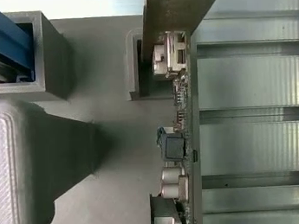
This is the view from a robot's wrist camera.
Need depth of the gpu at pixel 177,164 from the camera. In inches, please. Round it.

Around 5 inches.

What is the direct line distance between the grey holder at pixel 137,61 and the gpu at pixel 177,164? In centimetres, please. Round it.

Looks like 6 centimetres.

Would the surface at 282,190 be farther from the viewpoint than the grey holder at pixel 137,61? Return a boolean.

true

